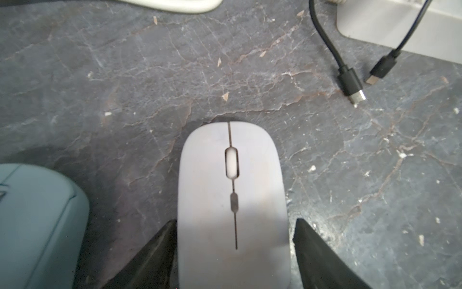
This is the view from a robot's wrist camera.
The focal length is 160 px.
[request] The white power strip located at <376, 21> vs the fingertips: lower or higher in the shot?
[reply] In the shot, the white power strip located at <376, 21> appears higher than the fingertips.
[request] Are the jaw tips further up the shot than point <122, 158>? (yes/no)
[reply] No.
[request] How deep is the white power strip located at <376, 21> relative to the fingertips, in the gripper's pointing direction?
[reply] Around 7.2 cm forward.
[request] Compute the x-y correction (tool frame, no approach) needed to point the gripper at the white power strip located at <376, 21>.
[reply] Correction is 9.9 cm right and 10.6 cm up.
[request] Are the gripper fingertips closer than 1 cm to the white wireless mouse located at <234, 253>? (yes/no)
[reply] no
